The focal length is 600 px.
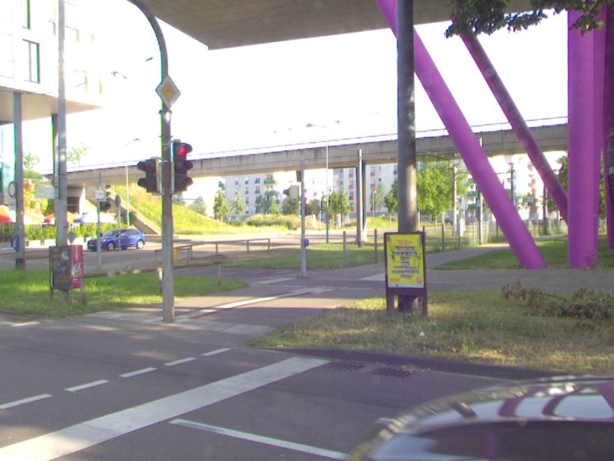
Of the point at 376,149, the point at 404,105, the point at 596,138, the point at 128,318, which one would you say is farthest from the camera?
the point at 376,149

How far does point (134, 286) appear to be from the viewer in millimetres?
15460

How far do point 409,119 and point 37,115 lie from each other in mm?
47721

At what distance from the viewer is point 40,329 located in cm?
956

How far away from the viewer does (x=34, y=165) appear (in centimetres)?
7902

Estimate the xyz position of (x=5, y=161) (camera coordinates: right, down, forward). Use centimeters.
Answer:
(-2654, -584, 5276)

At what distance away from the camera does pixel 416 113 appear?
1012cm

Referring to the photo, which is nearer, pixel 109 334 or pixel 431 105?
pixel 109 334

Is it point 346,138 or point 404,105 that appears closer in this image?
point 404,105

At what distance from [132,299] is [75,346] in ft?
15.5

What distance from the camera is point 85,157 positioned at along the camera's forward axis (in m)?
73.4

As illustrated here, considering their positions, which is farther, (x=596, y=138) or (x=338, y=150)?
(x=338, y=150)

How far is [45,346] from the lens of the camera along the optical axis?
820cm

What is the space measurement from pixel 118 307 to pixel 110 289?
2582 millimetres

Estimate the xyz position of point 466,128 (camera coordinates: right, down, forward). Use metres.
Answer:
(5.16, -3.15, 19.56)

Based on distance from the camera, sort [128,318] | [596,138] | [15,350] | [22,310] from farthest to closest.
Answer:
[596,138] > [22,310] > [128,318] > [15,350]

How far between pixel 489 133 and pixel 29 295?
33.2m

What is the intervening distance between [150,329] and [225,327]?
1.22m

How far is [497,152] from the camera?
40359mm

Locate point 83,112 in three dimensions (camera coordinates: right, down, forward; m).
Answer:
(-18.28, -9.32, 49.13)

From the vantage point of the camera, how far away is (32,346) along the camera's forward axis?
8.19m

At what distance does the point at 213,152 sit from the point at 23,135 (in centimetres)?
3064

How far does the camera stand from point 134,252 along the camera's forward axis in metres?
38.3
